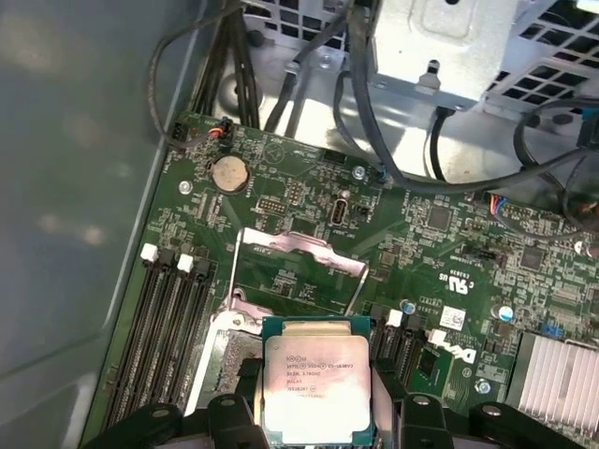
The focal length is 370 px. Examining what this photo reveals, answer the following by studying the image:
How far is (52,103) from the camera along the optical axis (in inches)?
4.77

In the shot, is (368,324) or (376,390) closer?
(376,390)

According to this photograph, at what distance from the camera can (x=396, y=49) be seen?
13.5 centimetres

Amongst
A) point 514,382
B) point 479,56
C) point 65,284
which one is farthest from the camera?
point 514,382

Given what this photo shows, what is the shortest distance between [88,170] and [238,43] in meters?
0.12

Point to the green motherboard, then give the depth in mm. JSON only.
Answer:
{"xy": [449, 235], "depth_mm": 214}

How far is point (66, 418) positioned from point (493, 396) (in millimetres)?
235

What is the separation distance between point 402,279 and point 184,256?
0.12 metres

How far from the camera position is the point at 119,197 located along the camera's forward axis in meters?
0.18

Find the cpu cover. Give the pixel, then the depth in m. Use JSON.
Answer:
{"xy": [300, 243], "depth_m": 0.214}

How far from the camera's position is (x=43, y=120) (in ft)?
0.39

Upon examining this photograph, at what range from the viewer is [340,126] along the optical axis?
9.01 inches

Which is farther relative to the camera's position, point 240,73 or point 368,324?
point 240,73

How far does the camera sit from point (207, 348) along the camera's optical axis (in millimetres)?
209

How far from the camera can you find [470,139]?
9.07 inches

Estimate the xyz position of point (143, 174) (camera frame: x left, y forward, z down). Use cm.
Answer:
(8.4, 20.1, -3.0)

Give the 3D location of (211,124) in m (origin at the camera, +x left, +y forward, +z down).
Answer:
(0.050, 0.217, -0.061)

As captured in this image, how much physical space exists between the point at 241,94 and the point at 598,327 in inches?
9.78

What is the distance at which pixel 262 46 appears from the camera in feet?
0.78
